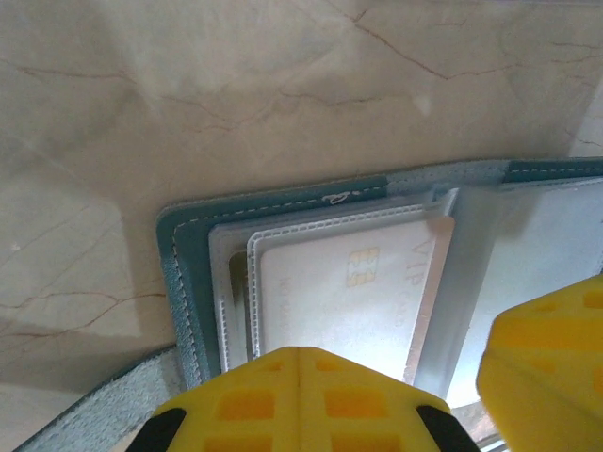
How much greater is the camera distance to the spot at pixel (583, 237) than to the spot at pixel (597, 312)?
around 2.7cm

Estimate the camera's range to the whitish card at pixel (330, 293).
around 9.6cm

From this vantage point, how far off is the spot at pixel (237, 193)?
around 8.6cm

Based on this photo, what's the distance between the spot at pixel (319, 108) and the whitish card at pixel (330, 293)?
around 4.6cm

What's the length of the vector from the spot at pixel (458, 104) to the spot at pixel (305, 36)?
around 4.8cm

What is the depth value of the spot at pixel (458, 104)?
around 9.8cm

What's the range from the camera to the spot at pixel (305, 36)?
around 7.5cm

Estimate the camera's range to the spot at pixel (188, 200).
around 8.2cm

